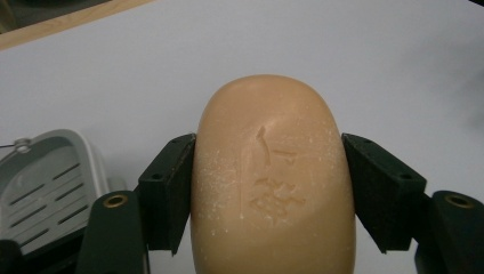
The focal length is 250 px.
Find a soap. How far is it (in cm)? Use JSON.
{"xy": [273, 217], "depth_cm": 6.9}
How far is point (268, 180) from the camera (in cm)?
7.3
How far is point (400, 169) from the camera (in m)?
0.070
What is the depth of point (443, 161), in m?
0.213
